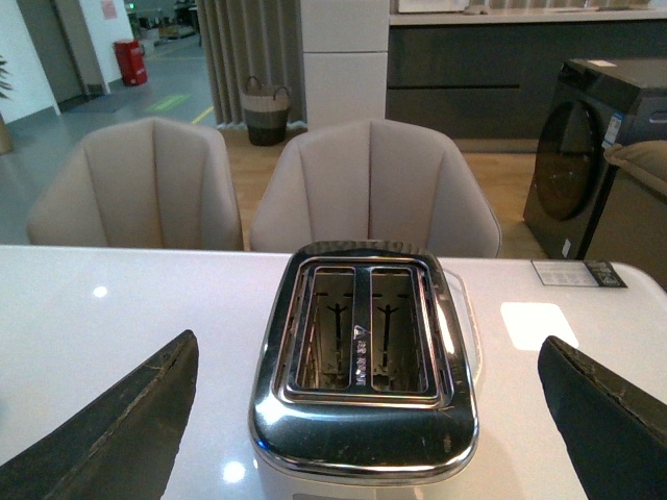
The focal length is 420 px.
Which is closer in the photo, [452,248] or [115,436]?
[115,436]

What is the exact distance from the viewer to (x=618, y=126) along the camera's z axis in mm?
1523

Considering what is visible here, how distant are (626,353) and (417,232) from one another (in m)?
0.444

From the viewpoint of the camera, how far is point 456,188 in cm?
84.0

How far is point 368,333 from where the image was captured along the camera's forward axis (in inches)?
12.53

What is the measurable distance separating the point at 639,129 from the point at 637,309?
1.198 meters

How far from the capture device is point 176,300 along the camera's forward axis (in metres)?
0.668

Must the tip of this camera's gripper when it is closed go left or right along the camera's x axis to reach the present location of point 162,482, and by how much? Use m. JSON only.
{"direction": "left", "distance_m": 0.043}

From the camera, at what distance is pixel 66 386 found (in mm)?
523

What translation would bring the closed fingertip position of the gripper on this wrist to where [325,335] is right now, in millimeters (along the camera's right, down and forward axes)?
(-16, 64, 343)

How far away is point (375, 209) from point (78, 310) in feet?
1.946

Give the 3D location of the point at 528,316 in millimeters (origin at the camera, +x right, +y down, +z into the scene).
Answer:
(295, 93, 623)

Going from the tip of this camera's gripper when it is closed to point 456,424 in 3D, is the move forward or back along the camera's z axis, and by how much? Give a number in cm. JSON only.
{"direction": "forward", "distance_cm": 15.6}

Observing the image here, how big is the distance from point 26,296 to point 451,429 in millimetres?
722

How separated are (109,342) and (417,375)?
18.69 inches

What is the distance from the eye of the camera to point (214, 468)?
1.421 feet

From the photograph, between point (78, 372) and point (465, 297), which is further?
point (465, 297)

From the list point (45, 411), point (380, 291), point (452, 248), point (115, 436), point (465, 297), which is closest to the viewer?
point (115, 436)

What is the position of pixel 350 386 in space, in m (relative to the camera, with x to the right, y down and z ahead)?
(0.012, 0.089, 0.280)

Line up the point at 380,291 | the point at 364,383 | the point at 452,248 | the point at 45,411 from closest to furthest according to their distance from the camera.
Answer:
the point at 364,383 < the point at 380,291 < the point at 45,411 < the point at 452,248

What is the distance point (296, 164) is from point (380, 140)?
187 mm

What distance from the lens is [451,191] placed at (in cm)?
84.6

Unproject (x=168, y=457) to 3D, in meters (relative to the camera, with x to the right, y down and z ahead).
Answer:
(-0.034, 0.042, 0.085)

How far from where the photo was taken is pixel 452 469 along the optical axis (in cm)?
23.8

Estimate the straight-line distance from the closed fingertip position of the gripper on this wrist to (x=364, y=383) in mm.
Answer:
193

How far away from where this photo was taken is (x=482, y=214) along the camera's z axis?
81.7 cm

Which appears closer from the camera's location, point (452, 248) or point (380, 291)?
point (380, 291)
